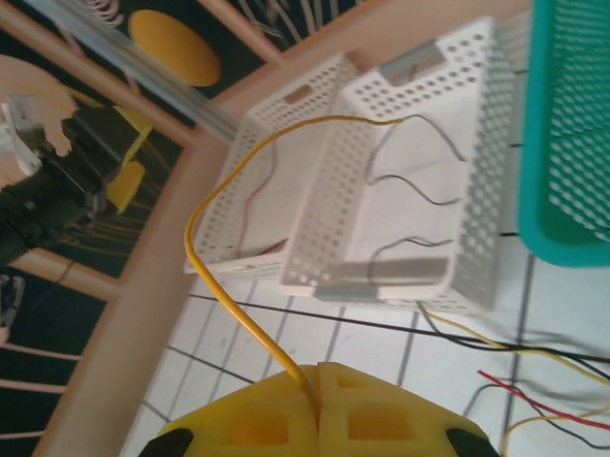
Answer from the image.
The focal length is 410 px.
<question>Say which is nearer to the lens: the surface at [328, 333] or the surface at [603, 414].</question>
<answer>the surface at [603, 414]</answer>
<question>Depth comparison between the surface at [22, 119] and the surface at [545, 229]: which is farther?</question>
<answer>the surface at [22, 119]</answer>
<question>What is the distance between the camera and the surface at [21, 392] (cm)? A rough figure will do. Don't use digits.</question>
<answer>sixty-six centimetres</answer>
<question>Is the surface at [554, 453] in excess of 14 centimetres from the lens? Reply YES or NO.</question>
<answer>YES</answer>
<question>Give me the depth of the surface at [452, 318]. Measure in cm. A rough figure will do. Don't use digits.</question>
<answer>thirty-seven centimetres</answer>
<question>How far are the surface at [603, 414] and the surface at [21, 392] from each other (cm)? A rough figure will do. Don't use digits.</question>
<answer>seventy-nine centimetres</answer>
